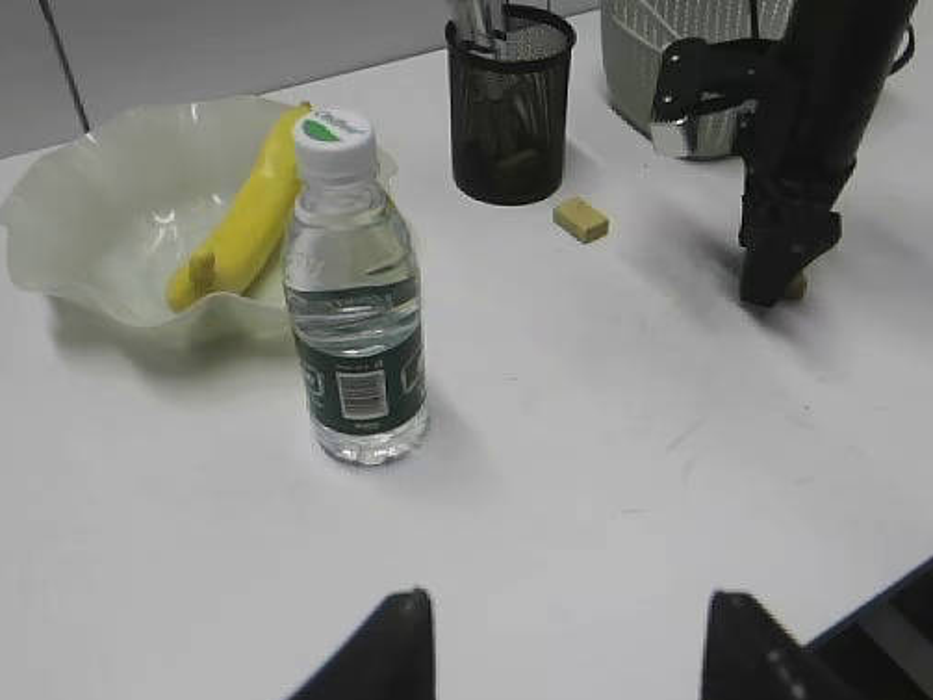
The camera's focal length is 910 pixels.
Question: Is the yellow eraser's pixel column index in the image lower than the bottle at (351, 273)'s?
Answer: no

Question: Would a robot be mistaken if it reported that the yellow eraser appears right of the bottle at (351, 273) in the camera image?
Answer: no

